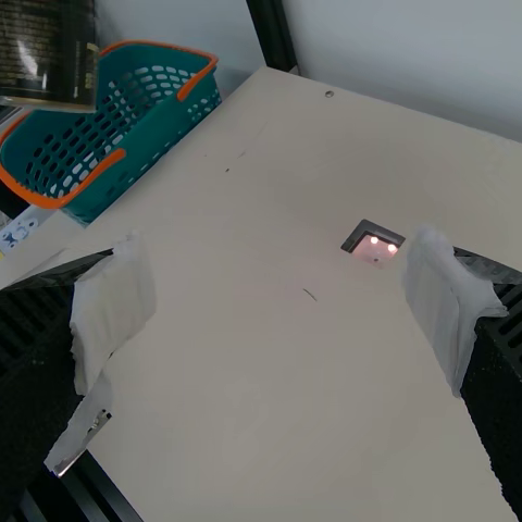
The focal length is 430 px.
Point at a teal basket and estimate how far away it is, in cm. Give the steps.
Position in the image: (69, 162)
Endpoints: (25, 198), (186, 49)
Size in pixels = sqrt((186 - 25)^2 + (198 - 49)^2) = 219 px
Physical size: about 38.6 cm
Depth = focal length * physical size / size in pixels = 430 * 38.6 / 219 = 75.8 cm
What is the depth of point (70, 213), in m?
0.66
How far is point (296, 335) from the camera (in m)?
0.48
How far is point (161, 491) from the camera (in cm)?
42.8
